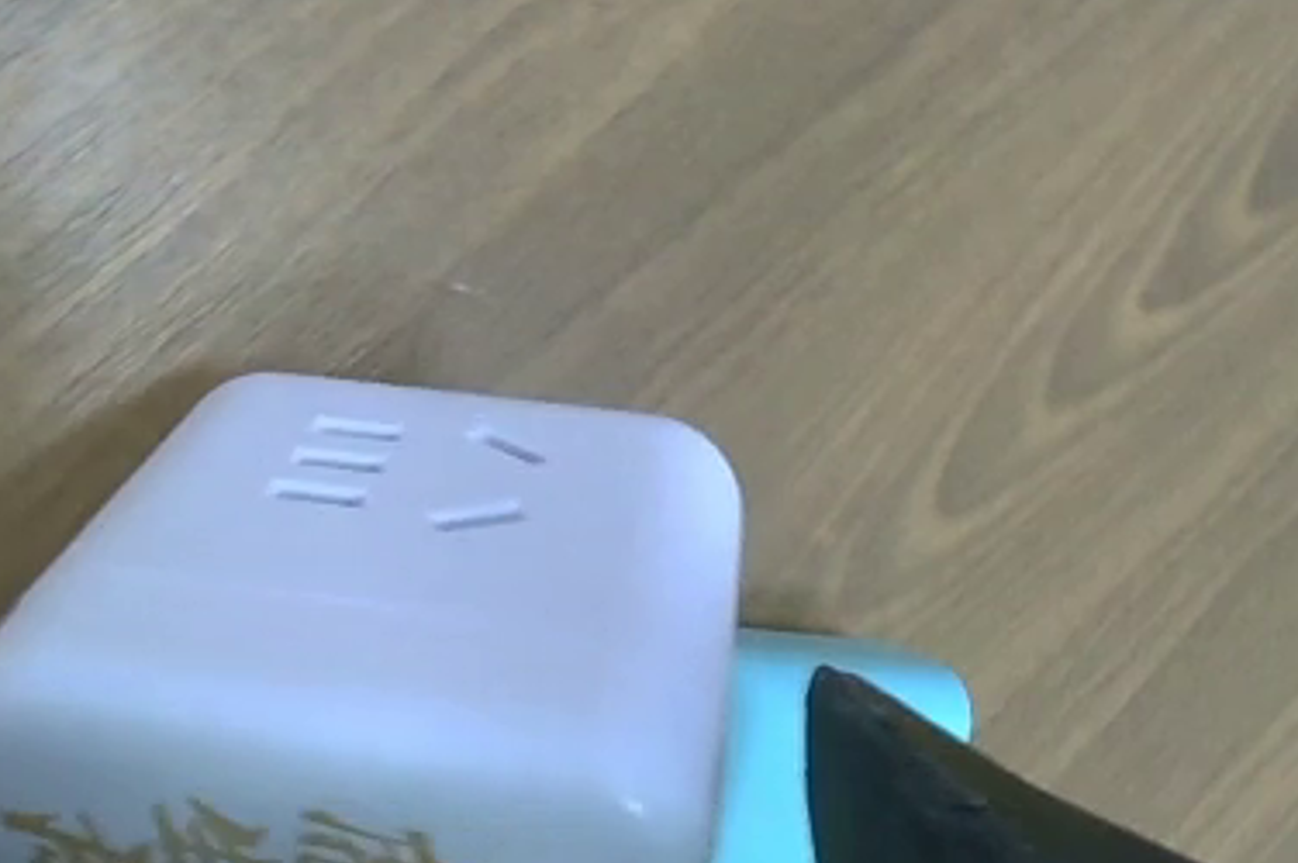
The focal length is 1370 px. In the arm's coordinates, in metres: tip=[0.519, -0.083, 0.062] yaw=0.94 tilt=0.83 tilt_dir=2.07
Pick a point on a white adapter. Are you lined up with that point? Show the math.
White adapter: pixel (333, 761)
Going straight down, the gripper lands at: (449, 714)
Error right in the picture ≈ -0.028 m
Error up in the picture ≈ 0.013 m (measured parallel to the ground, though from here the point appears below the landing spot)
Picture right, in the arm's axes = (cos(yaw), sin(yaw)) = (cos(0.94), sin(0.94)) = (0.590, 0.808)
Picture up, in the arm's axes = (-sin(yaw), cos(yaw)) = (-0.808, 0.590)
Move = error right × picture right + error up × picture up = -0.028 × (0.590, 0.808) + 0.013 × (-0.808, 0.590) = (-0.027, -0.015) m
Goal = tip + move = (0.519, -0.083) + (-0.027, -0.015) = (0.492, -0.098) m
Distance to move = √((-0.027)² + (-0.015)²) = 0.031 m
Lined up (within 0.02 m)? 0.031 ≥ 0.02, so no
